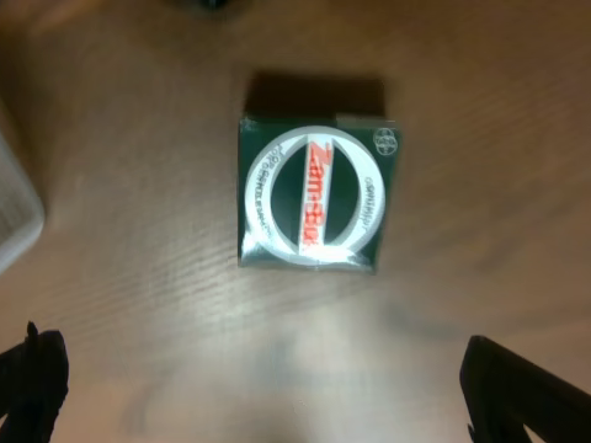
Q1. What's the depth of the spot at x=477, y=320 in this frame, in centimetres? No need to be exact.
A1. roughly 22 cm

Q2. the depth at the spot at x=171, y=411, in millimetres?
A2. roughly 235 mm

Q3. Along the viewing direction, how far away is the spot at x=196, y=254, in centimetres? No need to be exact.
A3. roughly 20 cm

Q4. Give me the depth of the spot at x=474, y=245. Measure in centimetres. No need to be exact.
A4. roughly 20 cm

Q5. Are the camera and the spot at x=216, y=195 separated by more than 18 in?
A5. nope

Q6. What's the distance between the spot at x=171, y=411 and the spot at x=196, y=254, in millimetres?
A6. roughly 109 mm

